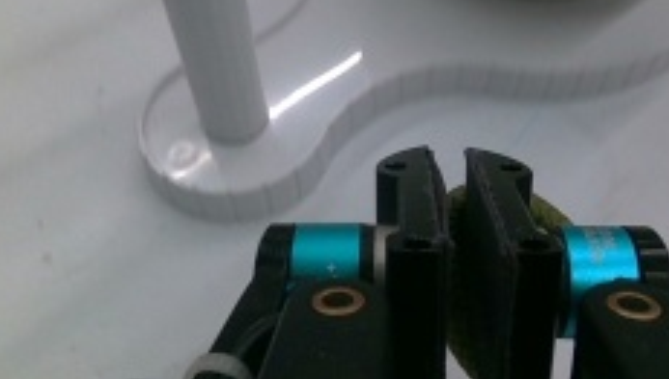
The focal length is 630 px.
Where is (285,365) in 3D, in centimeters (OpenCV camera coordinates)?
(-0.5, 1.7, 6.2)

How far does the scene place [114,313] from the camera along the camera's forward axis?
6.99 inches

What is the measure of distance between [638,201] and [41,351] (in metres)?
0.177

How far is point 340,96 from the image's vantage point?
20.0 cm

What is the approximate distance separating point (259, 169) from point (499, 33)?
0.316ft

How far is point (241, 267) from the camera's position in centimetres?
18.3

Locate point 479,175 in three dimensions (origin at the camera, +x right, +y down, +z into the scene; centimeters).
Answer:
(2.3, -0.2, 9.6)

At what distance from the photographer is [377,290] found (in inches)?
2.86

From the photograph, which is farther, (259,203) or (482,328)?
(259,203)

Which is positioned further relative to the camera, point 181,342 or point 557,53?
point 557,53

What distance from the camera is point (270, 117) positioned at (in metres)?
0.197

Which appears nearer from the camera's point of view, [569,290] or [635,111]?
[569,290]

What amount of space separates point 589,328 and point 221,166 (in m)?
0.136

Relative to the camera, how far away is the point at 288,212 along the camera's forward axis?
0.633ft

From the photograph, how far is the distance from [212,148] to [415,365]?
0.402ft

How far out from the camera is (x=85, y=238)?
190 mm

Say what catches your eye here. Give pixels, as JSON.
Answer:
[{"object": "olive strap", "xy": [551, 215]}]

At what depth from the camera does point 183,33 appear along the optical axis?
158 millimetres
